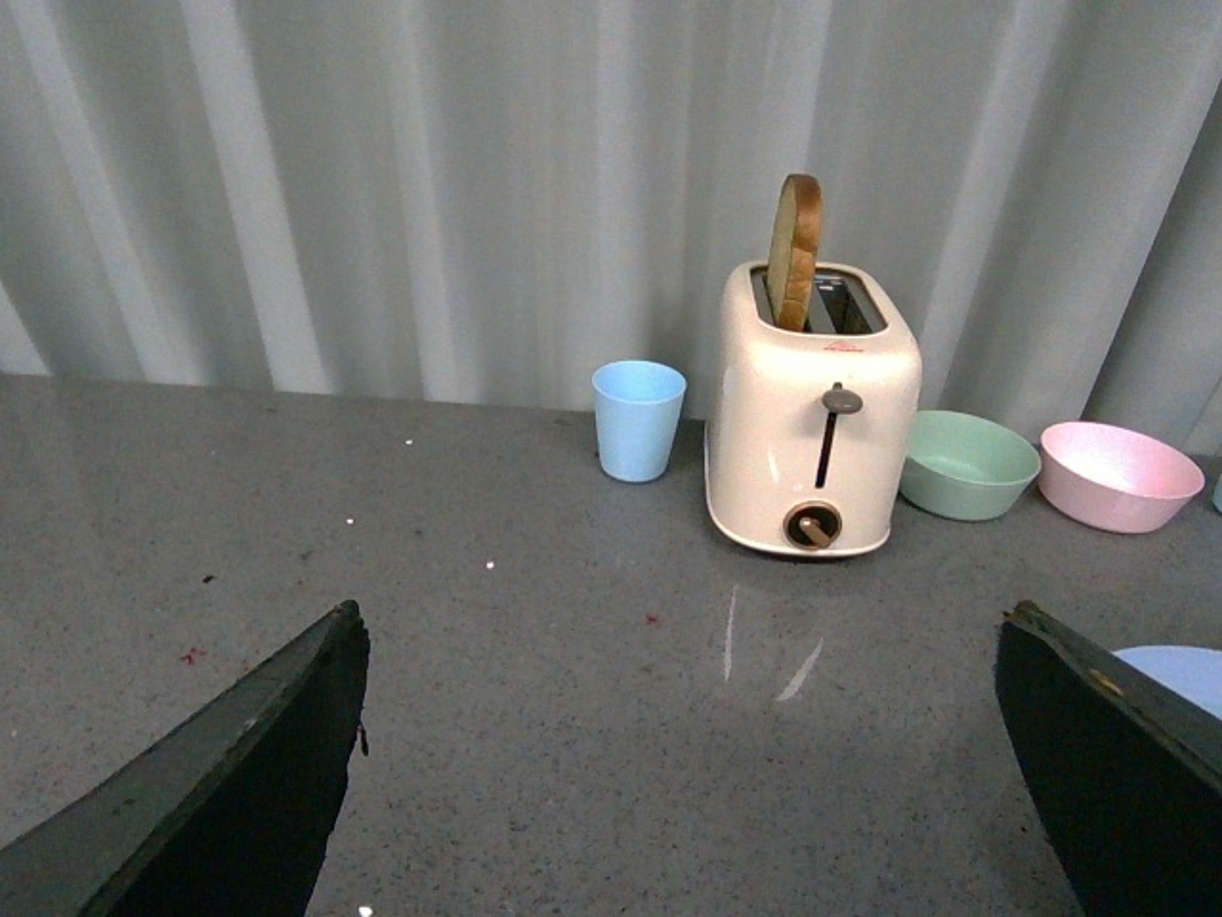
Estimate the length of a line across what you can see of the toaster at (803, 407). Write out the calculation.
True size ~ 13.3 cm
Edge pixels: (715, 396), (912, 422)
Size in the image = sqrt((912 - 715)**2 + (422 - 396)**2) = 199 px
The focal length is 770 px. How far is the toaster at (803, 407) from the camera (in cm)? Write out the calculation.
Depth = focal length * true size / size in the image = 770 * 13.3 / 199 = 51.5 cm
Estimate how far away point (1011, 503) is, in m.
0.62
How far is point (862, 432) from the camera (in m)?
0.50
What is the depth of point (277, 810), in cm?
7.7
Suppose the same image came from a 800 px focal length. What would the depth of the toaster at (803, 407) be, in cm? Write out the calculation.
Depth = focal length * true size / size in the image = 800 * 13.3 / 199 = 53.5 cm
